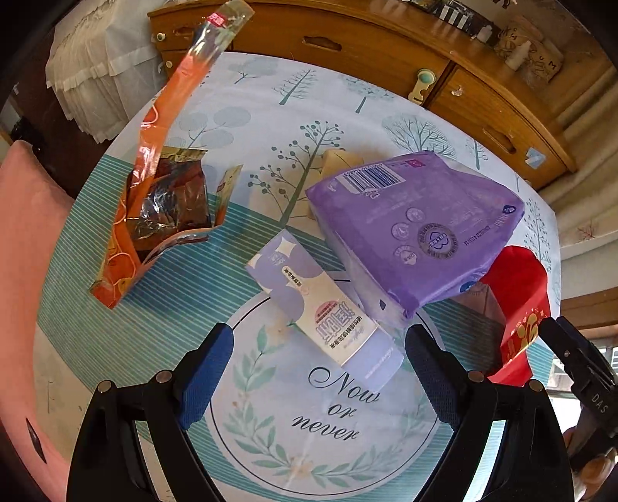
* **sensor-to-purple tissue pack at column 420, row 228 distance:** 10.8 cm.
* **the red envelope at column 518, row 309 distance from viewpoint:** 14.4 cm.
* **closest between the spot at pixel column 187, row 127 and the tablecloth at column 128, row 331:** The tablecloth at column 128, row 331.
* **the torn orange foil wrapper at column 154, row 216 vs the spot at pixel column 333, row 451 nearer:** The torn orange foil wrapper at column 154, row 216.
* **the spot at pixel column 422, row 432 vs the spot at pixel column 345, row 341 closest:** The spot at pixel column 345, row 341.
* **the small lilac-and-white carton at column 320, row 309 depth from viewpoint:** 13.4 cm.
* **the spot at pixel column 427, row 182 depth estimate:** 12.5 cm.
* **camera depth of the spot at pixel column 477, row 206:** 11.5 cm.
